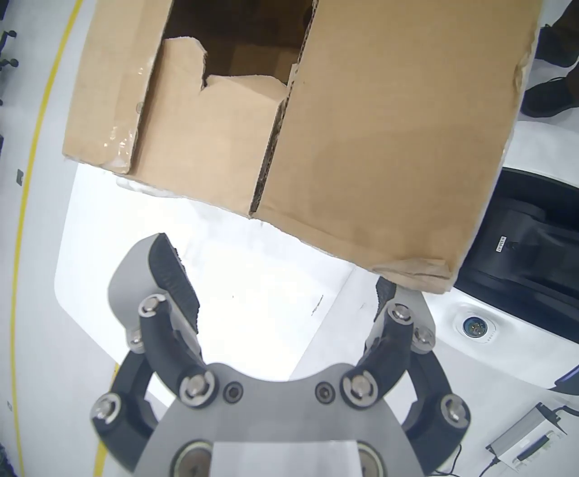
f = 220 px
### The spot at (334, 243) — depth (meters)? Digits only.
0.140

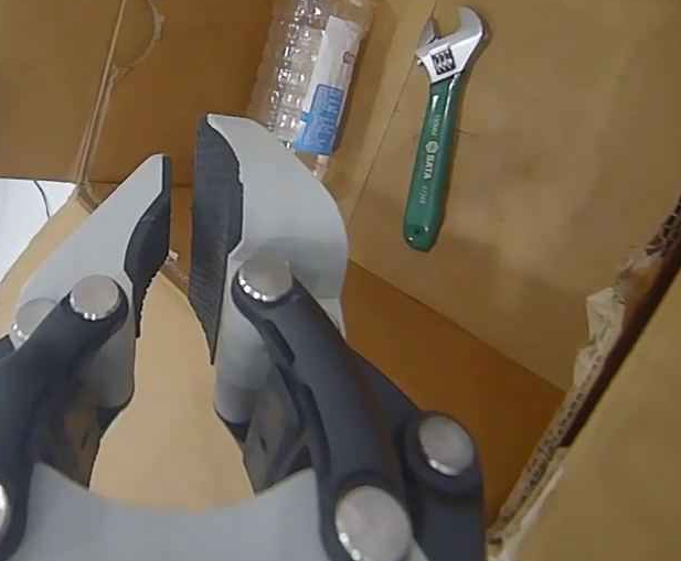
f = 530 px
### The spot at (627, 251) — depth (meters)? Digits only.
0.317

